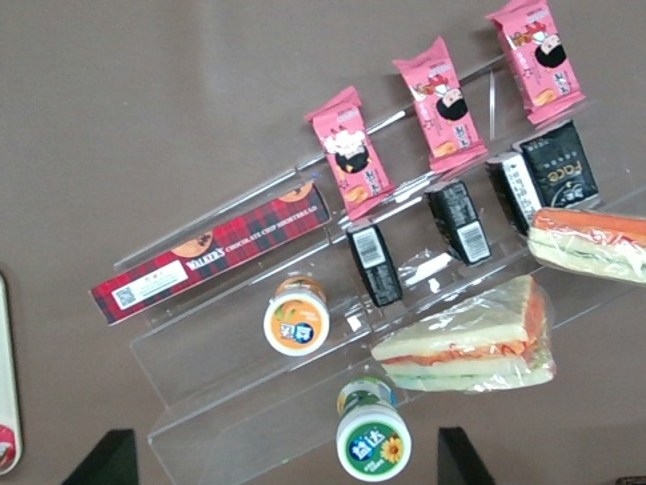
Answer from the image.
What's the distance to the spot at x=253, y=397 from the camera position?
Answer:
~611 mm
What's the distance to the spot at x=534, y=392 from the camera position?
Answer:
~611 mm
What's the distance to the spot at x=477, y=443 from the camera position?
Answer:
~620 mm
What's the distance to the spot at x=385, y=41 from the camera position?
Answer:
~568 mm
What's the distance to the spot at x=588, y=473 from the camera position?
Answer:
~622 mm
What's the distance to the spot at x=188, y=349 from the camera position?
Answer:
~604 mm
